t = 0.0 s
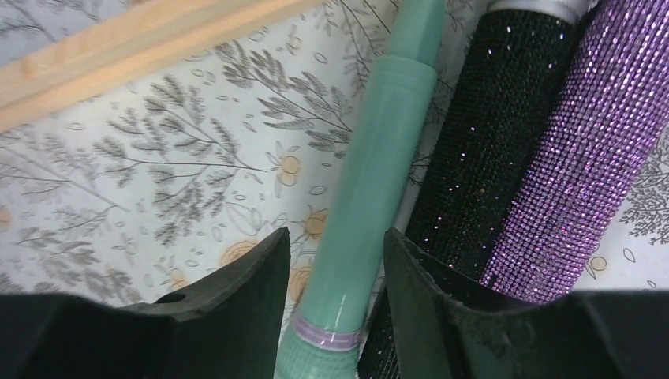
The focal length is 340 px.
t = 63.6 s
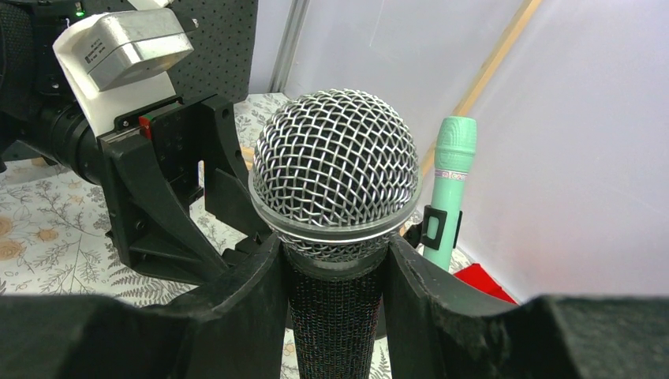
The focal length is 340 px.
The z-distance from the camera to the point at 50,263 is 40 cm.
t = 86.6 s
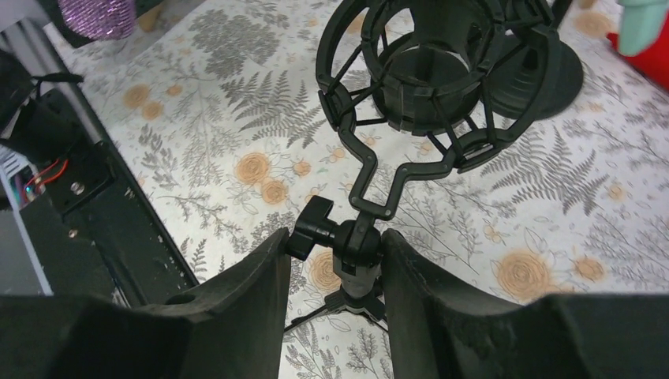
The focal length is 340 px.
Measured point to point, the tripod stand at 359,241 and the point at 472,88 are 7 cm apart.
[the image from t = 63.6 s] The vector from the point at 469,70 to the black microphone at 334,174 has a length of 64 cm.
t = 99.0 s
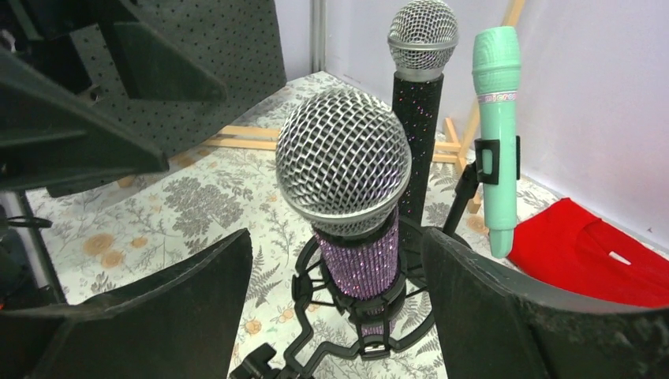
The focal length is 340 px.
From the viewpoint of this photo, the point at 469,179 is 39 cm away.
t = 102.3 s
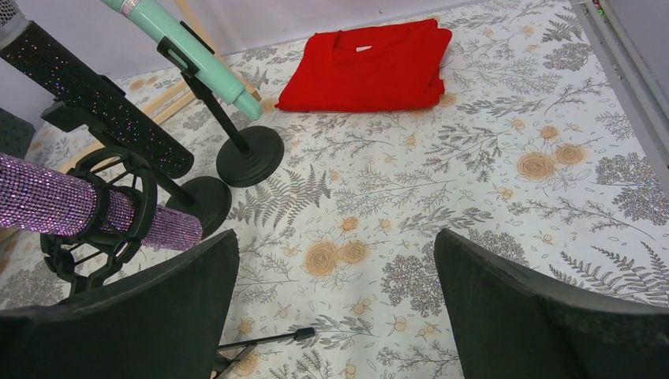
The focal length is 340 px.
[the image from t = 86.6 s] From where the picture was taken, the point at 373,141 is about 37 cm away.
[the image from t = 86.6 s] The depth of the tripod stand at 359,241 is 13 cm.
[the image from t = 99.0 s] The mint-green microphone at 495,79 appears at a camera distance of 33 cm.
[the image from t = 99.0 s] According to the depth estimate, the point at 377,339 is 20 cm from the camera.
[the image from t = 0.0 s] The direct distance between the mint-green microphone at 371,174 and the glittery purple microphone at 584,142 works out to 9 cm.
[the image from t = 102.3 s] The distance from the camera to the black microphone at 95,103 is 31 cm.
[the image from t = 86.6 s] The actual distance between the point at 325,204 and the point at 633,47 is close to 27 cm.
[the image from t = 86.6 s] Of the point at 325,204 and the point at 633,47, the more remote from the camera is the point at 633,47.
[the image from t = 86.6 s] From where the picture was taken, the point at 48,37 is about 53 cm away.
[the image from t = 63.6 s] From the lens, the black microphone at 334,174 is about 9 cm away.
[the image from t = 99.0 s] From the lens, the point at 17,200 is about 53 cm away.
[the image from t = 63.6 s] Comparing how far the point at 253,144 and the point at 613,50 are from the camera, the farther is the point at 253,144.
